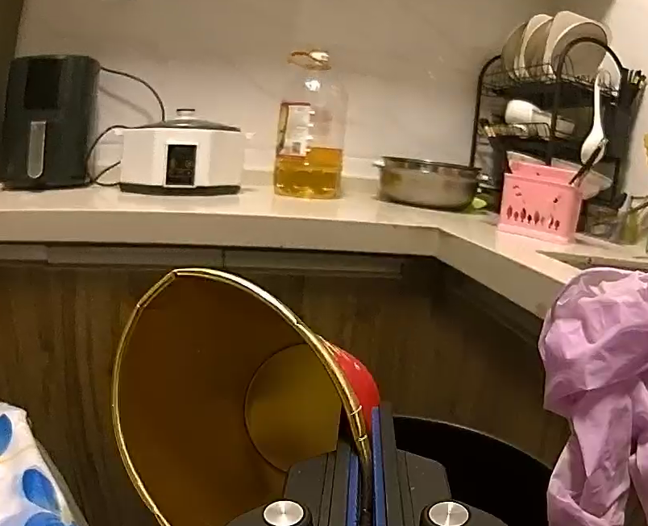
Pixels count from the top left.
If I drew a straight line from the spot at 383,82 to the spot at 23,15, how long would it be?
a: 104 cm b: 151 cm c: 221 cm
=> a: 104 cm
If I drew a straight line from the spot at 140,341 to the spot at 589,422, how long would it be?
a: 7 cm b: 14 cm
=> b: 14 cm
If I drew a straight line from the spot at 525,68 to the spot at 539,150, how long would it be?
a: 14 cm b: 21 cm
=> b: 21 cm
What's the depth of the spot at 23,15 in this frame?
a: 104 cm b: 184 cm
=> a: 104 cm
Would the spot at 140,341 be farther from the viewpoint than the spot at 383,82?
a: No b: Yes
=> a: No
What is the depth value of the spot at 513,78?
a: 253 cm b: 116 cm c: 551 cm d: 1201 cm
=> b: 116 cm
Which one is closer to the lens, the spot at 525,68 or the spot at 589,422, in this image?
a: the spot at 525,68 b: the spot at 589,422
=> b: the spot at 589,422
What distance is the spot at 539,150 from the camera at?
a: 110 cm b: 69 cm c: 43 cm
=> a: 110 cm
